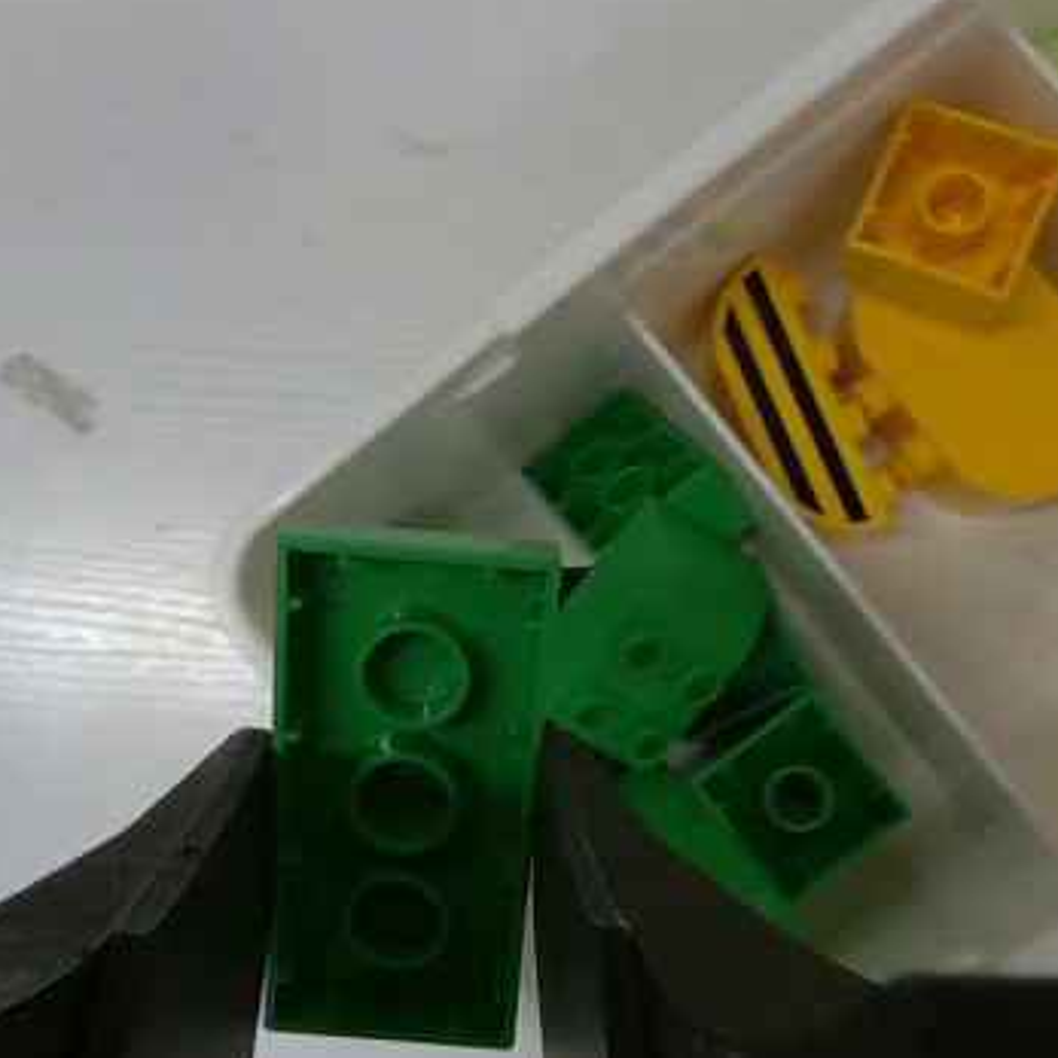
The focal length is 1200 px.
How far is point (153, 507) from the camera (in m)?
0.31
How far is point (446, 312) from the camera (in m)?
0.30
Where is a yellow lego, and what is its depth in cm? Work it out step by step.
Location: (961, 193)
Edge pixels: (874, 180), (1032, 245)
Span in the image = sqrt((1032 - 874)**2 + (245 - 180)**2) = 171 px
True span ~ 3.2 cm
Depth = focal length * true span / span in the image = 1200 * 3.2 / 171 = 22.5 cm
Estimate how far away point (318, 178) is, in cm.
30.6
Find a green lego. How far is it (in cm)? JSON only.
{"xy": [407, 629], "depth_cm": 13.3}
